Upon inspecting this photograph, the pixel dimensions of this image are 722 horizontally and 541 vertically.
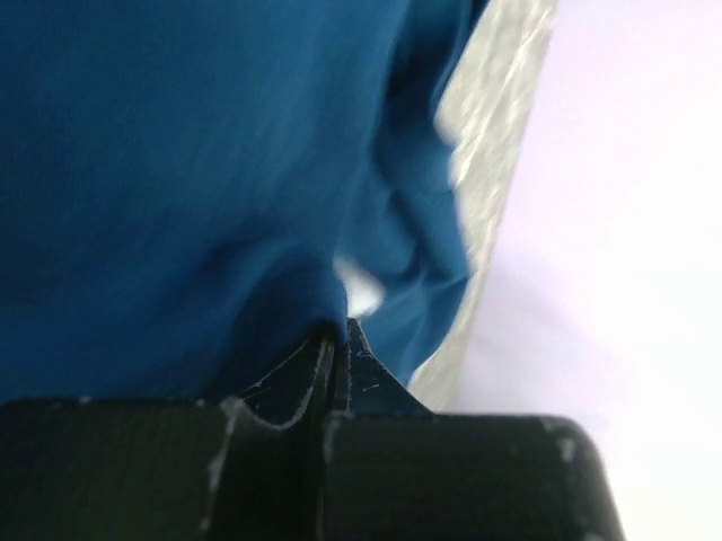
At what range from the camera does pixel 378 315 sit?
207 millimetres

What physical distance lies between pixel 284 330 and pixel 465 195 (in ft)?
0.81

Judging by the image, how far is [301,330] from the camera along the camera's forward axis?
12.4 centimetres

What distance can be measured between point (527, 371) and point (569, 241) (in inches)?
6.35

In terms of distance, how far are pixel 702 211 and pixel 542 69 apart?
0.19 meters

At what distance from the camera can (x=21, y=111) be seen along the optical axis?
78 mm

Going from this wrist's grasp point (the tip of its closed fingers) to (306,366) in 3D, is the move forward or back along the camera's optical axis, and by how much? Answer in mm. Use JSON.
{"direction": "back", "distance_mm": 52}

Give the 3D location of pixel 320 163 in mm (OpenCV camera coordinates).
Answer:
(-12, -35, 143)

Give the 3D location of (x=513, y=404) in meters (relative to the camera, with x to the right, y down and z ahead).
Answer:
(0.189, 0.160, 0.538)

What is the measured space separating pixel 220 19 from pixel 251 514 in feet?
0.33

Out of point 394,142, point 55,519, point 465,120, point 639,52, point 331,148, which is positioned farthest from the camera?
point 639,52

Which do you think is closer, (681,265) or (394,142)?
(394,142)

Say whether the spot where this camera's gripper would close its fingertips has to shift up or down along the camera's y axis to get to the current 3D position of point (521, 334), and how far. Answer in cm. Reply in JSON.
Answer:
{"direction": "down", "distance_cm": 5.3}

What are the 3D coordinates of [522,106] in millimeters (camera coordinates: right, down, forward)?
(147, -150, 394)

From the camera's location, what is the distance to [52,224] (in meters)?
0.09

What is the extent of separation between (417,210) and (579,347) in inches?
14.79

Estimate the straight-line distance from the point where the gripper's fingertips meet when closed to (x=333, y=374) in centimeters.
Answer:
5.0

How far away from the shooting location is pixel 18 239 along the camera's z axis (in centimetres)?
8.4

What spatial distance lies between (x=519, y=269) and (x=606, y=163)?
13.7 cm

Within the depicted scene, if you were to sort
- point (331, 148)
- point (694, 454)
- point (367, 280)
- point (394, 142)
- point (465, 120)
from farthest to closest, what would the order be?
1. point (694, 454)
2. point (465, 120)
3. point (367, 280)
4. point (394, 142)
5. point (331, 148)

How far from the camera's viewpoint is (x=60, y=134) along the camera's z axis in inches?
3.28

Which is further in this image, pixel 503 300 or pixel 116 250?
pixel 503 300

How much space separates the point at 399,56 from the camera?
16.7 cm

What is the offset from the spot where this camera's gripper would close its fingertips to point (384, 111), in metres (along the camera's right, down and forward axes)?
(0.015, -0.078, 0.015)

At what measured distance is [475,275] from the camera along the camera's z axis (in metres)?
0.45

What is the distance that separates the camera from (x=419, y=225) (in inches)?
7.85

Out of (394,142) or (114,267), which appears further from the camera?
(394,142)
